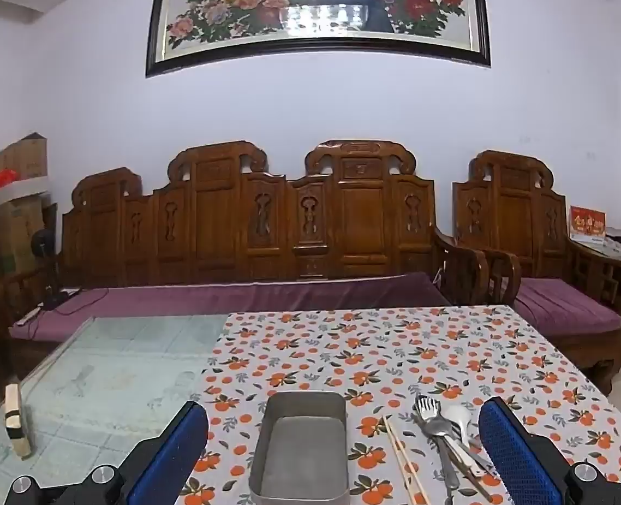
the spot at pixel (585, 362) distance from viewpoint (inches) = 37.7
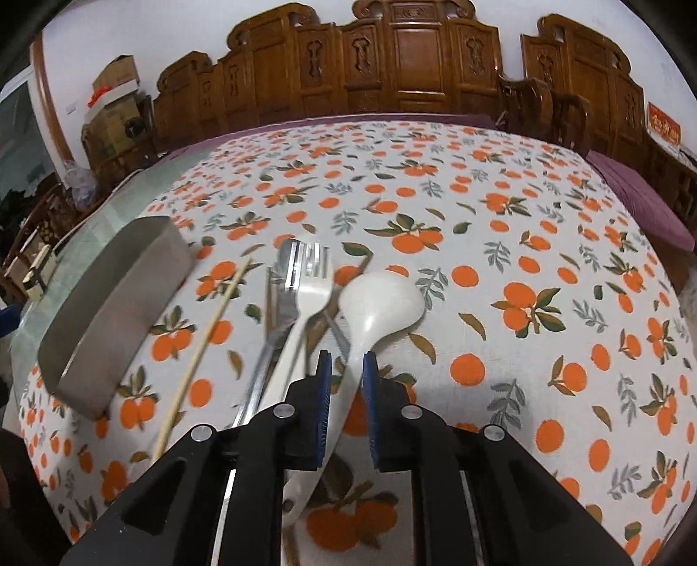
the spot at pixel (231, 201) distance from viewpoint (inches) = 12.5
